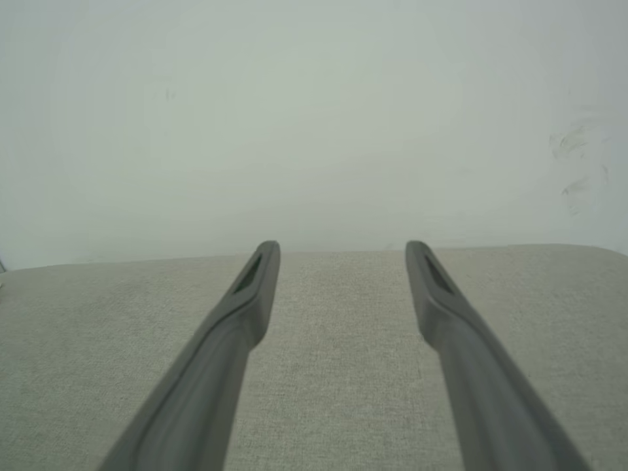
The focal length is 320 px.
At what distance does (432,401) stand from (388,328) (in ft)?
0.277

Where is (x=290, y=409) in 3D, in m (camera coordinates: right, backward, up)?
(-0.018, -0.245, -0.133)

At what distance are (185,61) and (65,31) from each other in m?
0.244

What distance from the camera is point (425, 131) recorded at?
22.01 inches

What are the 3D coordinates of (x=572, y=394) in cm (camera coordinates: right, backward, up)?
(19.4, -21.9, -12.0)

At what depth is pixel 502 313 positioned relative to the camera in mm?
307

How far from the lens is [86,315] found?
403mm

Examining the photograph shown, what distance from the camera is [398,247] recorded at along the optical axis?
660 mm

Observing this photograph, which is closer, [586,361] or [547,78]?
[586,361]

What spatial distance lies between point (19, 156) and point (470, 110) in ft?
3.140

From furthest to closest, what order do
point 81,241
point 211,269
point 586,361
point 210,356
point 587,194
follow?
point 81,241 > point 587,194 > point 211,269 > point 586,361 > point 210,356

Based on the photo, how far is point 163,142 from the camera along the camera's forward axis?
657mm

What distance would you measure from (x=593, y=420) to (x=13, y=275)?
83.3 cm

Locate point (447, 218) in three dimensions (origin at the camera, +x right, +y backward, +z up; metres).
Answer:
(0.266, -0.618, 0.034)

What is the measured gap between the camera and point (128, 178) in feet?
2.317

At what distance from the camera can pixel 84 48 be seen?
608 millimetres

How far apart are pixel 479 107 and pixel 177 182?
23.85 inches

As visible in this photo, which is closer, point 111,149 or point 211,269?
point 211,269

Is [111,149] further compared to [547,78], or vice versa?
[111,149]

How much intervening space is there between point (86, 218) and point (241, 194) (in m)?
0.396

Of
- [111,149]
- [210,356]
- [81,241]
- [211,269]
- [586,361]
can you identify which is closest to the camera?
[210,356]

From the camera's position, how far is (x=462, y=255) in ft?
1.414

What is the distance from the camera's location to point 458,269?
0.395 meters
